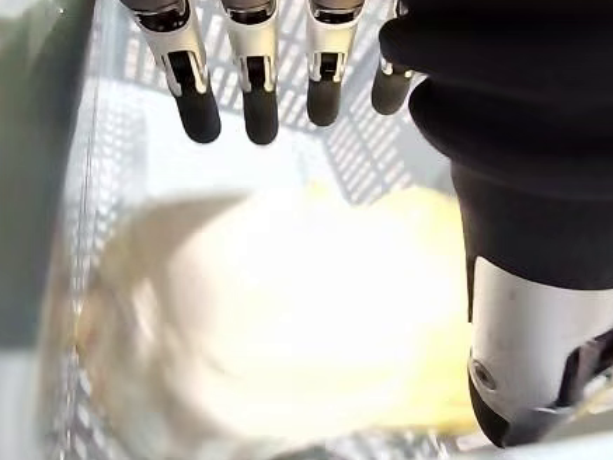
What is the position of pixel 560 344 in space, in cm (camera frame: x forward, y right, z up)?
(7.7, 4.6, -2.1)

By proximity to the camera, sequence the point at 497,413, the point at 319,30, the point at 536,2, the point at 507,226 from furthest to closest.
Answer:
the point at 319,30, the point at 497,413, the point at 507,226, the point at 536,2

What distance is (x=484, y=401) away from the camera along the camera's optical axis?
9.8 centimetres

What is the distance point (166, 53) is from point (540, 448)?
0.456ft

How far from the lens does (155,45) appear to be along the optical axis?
12.3 cm

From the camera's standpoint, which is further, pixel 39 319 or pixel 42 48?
pixel 42 48

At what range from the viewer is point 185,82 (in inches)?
5.59

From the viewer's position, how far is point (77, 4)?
0.112 metres

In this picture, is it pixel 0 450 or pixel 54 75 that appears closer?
pixel 0 450

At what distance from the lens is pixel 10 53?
0.088m

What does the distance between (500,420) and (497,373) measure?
1.6 centimetres

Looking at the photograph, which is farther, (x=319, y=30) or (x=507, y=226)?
(x=319, y=30)

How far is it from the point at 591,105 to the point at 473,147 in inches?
0.58

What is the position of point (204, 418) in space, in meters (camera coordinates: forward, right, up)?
(0.153, -0.037, -0.067)

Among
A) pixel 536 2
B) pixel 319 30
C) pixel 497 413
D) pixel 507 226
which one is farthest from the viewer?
pixel 319 30

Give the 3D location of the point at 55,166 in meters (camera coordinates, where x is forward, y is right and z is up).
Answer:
(0.076, -0.045, 0.011)

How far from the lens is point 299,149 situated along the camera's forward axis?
1.350 feet

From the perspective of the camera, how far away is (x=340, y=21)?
5.25 inches

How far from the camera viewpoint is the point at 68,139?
8.1 centimetres

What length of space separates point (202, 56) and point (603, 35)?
123 millimetres

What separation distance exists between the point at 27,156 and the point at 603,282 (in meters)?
0.099

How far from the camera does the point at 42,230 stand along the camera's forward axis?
2.68 inches

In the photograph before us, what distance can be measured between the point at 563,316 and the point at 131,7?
0.113 metres
